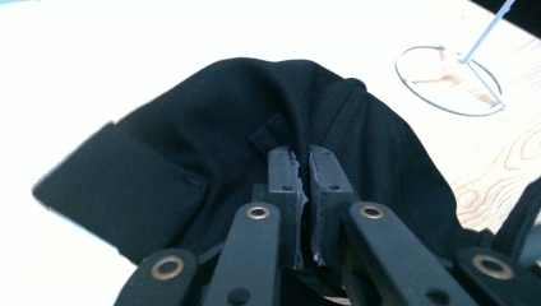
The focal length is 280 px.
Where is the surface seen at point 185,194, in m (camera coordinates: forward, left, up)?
(0.129, 0.040, -0.019)

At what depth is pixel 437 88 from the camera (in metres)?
0.331

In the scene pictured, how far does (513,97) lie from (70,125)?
0.487m

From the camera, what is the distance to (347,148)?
0.472ft

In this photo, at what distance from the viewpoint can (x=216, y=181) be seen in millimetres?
134

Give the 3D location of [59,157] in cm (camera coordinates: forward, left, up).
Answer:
(22.8, 17.5, -0.3)

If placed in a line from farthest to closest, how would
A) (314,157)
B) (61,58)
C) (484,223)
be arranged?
(61,58), (484,223), (314,157)

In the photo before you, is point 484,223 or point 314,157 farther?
point 484,223

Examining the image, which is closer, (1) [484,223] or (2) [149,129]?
(2) [149,129]

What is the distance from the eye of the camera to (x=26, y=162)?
0.728 feet

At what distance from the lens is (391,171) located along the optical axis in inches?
5.91

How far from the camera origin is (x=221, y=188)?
0.134 meters

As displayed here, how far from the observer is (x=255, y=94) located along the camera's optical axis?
130mm

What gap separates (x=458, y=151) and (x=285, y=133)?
235 mm

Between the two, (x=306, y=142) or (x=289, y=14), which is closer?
(x=306, y=142)

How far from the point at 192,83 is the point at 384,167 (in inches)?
4.14

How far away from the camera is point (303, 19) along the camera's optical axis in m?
0.395

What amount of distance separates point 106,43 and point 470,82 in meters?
0.444

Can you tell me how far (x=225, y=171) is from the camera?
13.6 cm

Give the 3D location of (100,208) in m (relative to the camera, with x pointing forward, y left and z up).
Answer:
(0.119, 0.074, -0.024)

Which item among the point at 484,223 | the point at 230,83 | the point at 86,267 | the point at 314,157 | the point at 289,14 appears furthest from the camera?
the point at 289,14

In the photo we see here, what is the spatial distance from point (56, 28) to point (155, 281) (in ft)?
1.309

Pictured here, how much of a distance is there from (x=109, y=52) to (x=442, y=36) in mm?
451
